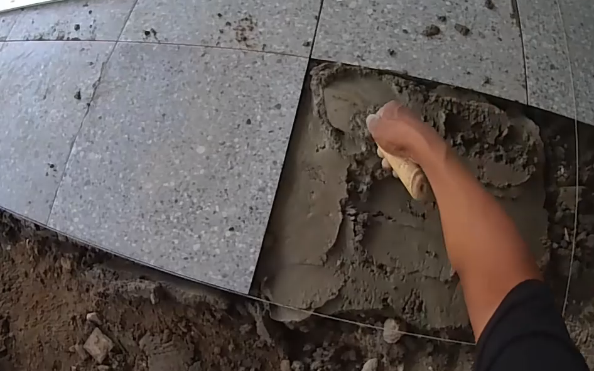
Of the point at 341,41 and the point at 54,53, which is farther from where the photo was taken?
the point at 54,53

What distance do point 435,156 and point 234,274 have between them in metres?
0.327

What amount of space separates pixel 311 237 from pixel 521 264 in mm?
321

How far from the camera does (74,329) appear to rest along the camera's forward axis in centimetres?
62.4

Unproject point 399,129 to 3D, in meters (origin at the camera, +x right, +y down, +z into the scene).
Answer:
(0.121, -0.065, 0.441)

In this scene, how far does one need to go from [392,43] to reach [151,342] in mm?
665

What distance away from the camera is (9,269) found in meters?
0.674

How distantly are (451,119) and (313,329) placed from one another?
15.70 inches

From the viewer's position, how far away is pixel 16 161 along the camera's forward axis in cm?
64.1

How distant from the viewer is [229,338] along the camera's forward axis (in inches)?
23.33

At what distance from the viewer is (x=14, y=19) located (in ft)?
2.495

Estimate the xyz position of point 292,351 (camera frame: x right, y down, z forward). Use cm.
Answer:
(-0.1, 26.2, 57.2)

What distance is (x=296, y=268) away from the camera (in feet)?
1.840

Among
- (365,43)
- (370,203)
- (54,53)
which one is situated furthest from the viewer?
(54,53)

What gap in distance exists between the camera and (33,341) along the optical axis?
61.9 centimetres

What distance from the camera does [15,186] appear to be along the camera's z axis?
24.65 inches

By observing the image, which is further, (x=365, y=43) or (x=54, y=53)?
(x=54, y=53)

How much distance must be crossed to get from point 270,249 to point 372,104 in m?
0.277

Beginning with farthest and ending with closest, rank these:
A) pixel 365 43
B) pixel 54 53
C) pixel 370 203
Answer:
1. pixel 54 53
2. pixel 365 43
3. pixel 370 203

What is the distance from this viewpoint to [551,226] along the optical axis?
0.553 metres

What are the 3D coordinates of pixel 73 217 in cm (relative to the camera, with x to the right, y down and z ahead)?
(-38.9, 6.0, 59.7)

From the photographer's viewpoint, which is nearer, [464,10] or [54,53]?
[464,10]

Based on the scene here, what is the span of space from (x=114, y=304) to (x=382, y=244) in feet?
1.569
